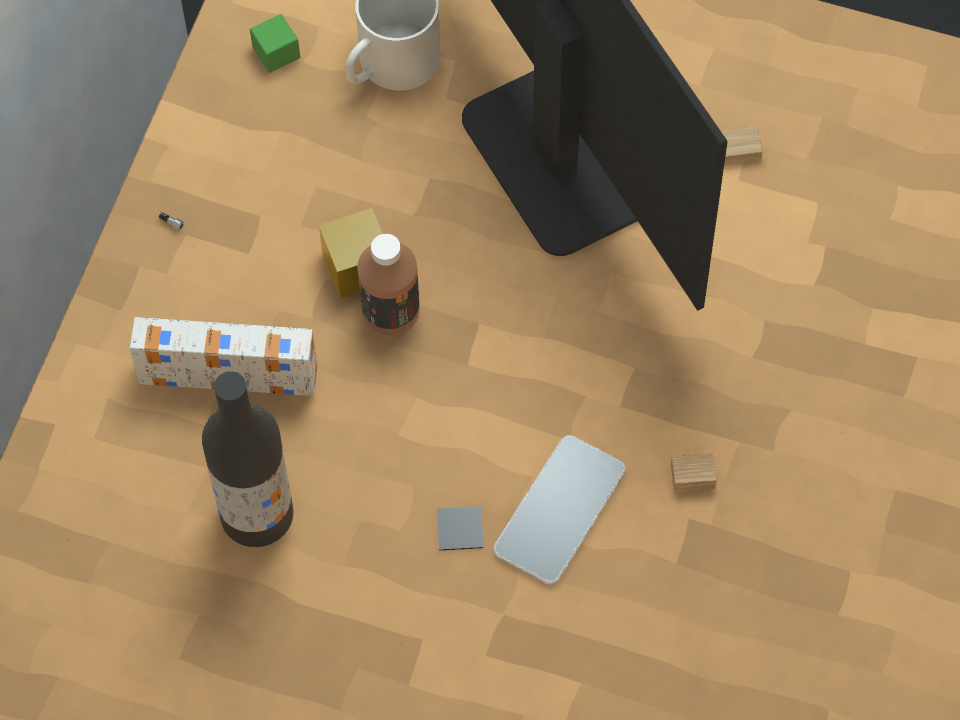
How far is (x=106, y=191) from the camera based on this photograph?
3455 mm

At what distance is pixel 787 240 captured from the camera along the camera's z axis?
2923 mm

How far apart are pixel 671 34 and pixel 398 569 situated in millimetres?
713

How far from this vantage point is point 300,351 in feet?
9.098

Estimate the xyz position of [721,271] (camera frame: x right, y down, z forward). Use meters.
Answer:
(0.260, -0.095, 2.907)

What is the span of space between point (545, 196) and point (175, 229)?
0.403m

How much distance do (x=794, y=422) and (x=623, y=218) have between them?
296 mm

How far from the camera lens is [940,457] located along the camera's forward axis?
2.807 meters

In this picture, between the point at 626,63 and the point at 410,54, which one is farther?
the point at 410,54

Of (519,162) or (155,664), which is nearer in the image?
(155,664)

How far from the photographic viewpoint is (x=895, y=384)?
284.5 centimetres

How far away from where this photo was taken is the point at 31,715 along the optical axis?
269.1cm

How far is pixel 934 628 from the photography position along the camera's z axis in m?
2.723

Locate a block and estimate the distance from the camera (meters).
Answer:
(347, 247), 2.856 meters

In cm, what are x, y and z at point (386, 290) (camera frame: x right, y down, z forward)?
(-9.7, -7.2, 278.8)

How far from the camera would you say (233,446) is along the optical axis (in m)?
2.580

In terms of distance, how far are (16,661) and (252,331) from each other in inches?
16.18
